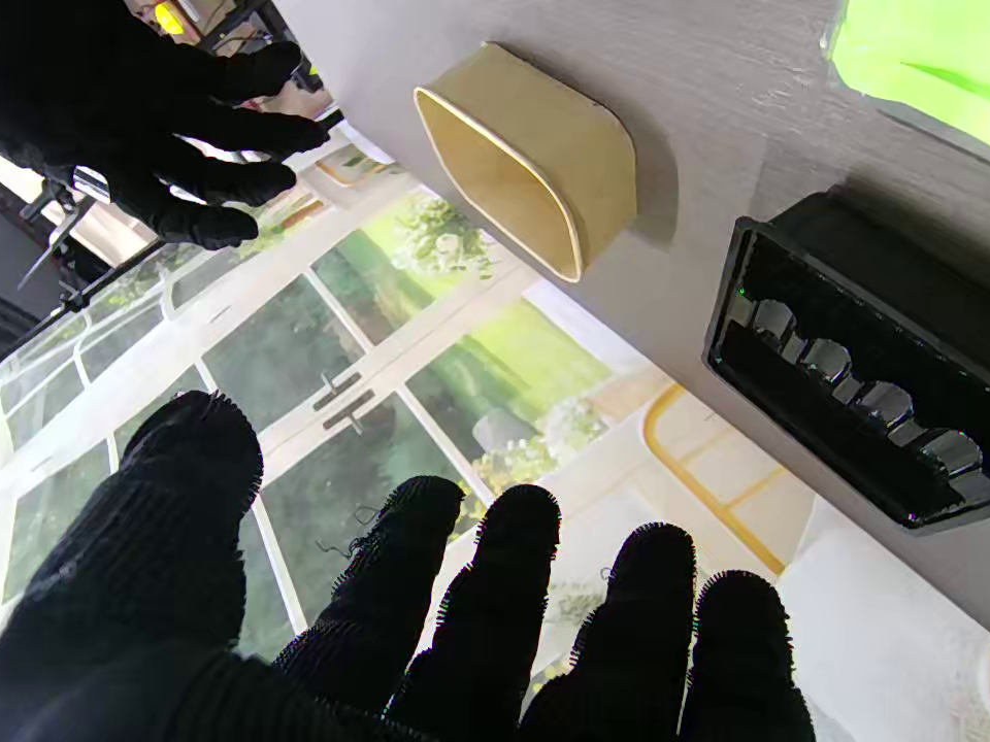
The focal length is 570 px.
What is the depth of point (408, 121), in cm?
70.3
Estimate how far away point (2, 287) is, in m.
4.038
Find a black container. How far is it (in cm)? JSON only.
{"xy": [930, 390], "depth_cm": 22.5}
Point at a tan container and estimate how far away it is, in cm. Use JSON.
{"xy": [532, 145], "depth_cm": 32.1}
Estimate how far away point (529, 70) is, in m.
0.351
